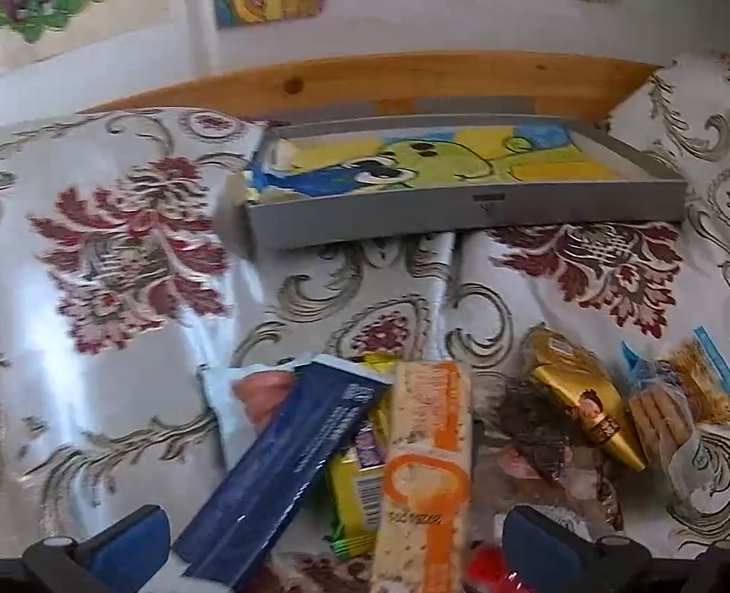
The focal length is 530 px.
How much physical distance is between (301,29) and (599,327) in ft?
1.645

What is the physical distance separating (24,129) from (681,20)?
2.797 feet

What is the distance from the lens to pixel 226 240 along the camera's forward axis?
381 millimetres

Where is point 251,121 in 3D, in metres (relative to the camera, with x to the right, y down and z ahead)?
(-0.125, -0.203, 0.562)

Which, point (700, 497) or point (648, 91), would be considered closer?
point (700, 497)

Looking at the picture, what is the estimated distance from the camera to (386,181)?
48.2 cm

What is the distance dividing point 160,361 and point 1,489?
0.407 ft

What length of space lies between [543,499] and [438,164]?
0.396m

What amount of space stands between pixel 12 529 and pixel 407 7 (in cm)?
66.1

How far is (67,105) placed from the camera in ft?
1.915

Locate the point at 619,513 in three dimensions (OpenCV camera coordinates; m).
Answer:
(0.109, 0.087, 0.187)

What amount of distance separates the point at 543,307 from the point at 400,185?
0.199 meters

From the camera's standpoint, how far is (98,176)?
38.1 cm

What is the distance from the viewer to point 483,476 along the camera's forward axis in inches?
7.71

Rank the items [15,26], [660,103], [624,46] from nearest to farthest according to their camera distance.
[660,103], [15,26], [624,46]

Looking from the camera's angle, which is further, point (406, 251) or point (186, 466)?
point (406, 251)

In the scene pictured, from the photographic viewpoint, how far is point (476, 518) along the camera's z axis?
0.182 meters

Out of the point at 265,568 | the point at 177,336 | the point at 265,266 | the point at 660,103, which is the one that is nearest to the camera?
the point at 265,568

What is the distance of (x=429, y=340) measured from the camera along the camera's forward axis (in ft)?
0.962

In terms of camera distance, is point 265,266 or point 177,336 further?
point 265,266

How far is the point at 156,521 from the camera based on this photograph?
116 millimetres

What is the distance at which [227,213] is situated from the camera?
1.278ft

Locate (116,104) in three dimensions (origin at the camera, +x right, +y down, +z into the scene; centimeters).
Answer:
(-28.4, -23.8, 53.8)
